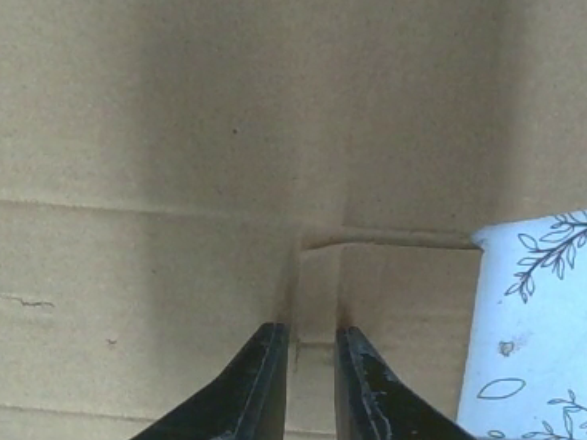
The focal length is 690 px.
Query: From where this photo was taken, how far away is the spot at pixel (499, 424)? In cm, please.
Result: Roughly 15.4 cm.
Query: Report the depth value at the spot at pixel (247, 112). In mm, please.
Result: Maybe 137 mm.
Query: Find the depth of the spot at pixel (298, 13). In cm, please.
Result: Approximately 13.2 cm.
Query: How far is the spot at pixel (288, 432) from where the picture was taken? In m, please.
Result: 0.157 m, roughly.
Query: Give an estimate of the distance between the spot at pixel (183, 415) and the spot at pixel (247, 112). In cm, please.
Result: They're about 6.5 cm apart.
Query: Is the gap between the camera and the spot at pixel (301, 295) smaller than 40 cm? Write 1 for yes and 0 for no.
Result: 1
